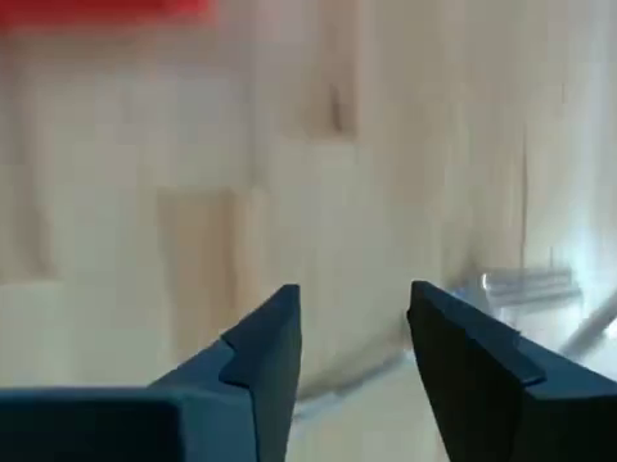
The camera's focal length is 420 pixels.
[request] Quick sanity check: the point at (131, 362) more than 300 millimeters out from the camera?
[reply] No
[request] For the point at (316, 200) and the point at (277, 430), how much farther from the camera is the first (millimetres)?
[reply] About 121 millimeters
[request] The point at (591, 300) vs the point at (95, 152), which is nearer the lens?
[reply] The point at (95, 152)
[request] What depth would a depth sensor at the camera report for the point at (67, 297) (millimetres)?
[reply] About 180 millimeters
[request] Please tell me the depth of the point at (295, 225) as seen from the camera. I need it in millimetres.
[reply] About 193 millimeters
